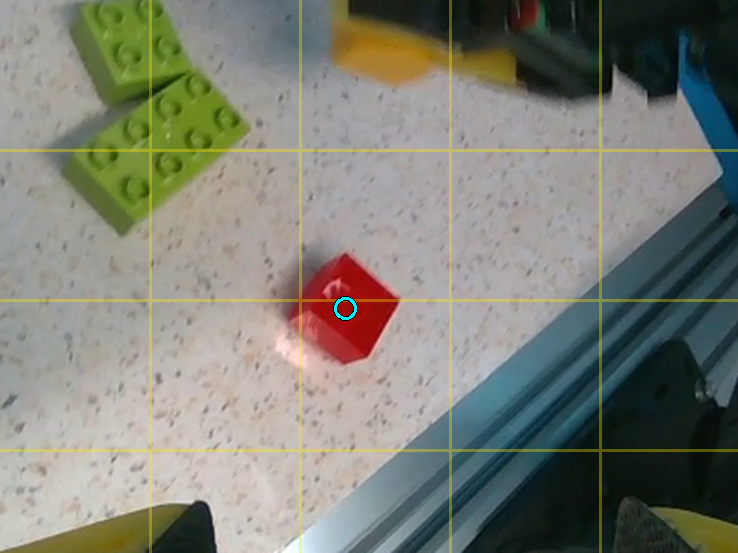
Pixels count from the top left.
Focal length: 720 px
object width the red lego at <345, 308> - 3.6 centimeters.
